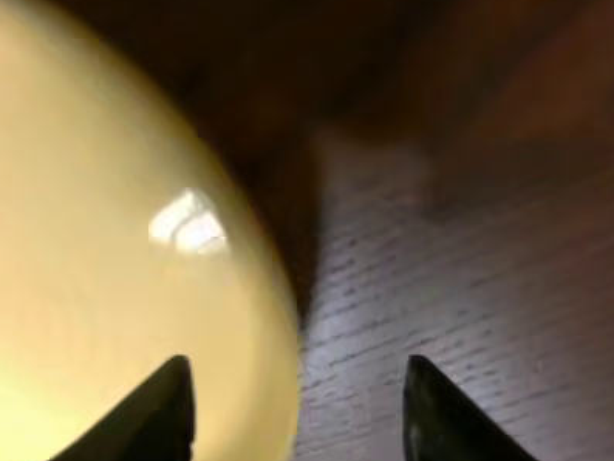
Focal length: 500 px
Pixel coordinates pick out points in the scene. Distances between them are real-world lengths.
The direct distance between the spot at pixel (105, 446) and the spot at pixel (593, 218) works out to 0.102 meters.
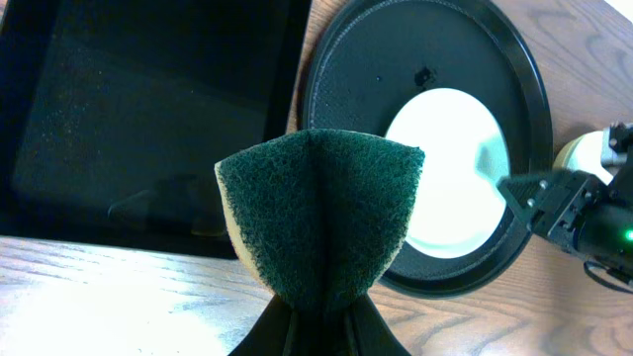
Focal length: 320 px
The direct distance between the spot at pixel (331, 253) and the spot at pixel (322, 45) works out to 0.268 meters.
